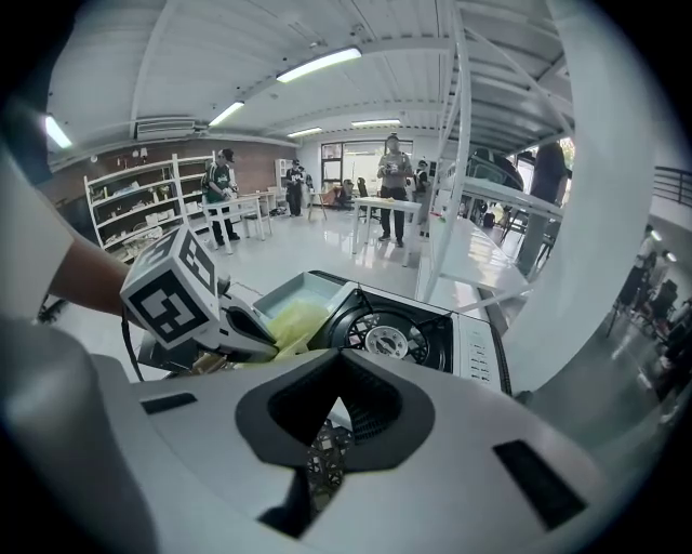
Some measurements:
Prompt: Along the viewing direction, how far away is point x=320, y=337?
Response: 26 cm

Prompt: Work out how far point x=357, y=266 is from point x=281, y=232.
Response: 199 cm

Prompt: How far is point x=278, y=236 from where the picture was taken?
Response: 297 cm

